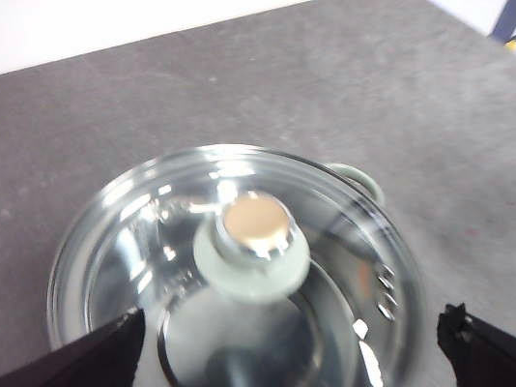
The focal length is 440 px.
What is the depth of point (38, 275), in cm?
43.4
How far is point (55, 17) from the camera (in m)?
0.589
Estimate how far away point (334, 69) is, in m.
0.719
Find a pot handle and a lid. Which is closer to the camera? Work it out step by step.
Pot handle: pixel (355, 174), depth ≈ 40.5 cm
Lid: pixel (272, 280), depth ≈ 26.3 cm
Comparison: 26.3 < 40.5
Closer to the camera: lid
